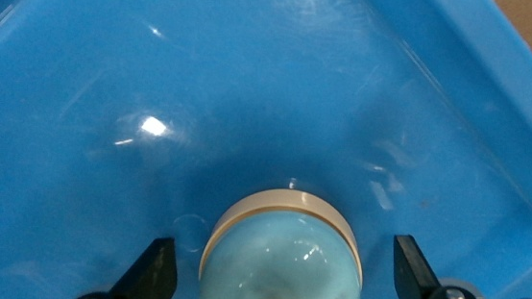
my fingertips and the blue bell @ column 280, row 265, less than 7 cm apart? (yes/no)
yes
